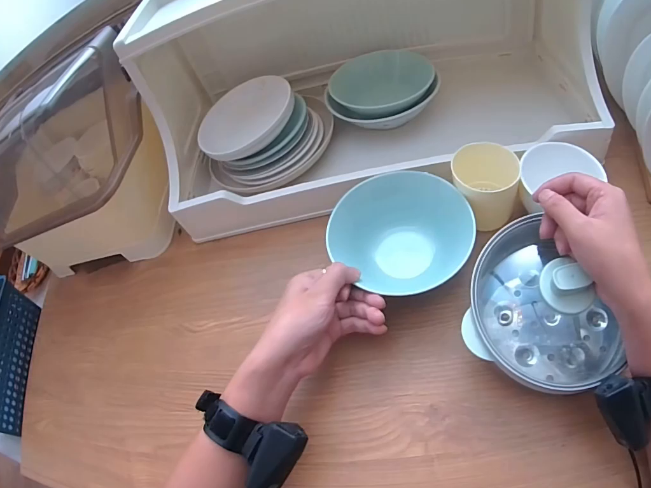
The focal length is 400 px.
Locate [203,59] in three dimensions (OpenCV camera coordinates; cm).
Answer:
(-20.3, -29.4, 56.5)

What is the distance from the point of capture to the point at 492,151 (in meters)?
0.48

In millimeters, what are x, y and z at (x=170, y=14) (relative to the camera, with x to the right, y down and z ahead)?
(-199, -279, 396)

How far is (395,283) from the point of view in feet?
1.29

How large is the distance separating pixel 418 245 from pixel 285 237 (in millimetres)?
178

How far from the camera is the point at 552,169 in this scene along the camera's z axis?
37.1 cm

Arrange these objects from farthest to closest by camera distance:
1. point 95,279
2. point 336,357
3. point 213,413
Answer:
point 95,279 → point 336,357 → point 213,413

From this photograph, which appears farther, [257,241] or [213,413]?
[257,241]

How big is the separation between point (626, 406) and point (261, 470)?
30.1 centimetres

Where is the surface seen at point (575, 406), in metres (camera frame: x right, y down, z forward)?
(0.233, 0.154, 0.295)

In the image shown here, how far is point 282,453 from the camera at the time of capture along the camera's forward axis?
285 millimetres

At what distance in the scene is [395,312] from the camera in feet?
1.36

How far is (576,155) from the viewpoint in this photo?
1.201ft

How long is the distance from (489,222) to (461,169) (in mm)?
106

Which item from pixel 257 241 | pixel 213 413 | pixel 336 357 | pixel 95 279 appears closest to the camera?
pixel 213 413

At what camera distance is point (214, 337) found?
451 mm

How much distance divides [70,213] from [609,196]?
23.37 inches

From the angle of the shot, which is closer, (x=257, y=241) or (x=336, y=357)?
(x=336, y=357)

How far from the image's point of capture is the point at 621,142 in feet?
1.35

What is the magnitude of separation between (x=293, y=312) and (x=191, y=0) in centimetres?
39.6

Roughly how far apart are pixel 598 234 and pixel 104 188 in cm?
51.7

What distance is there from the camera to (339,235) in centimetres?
40.8
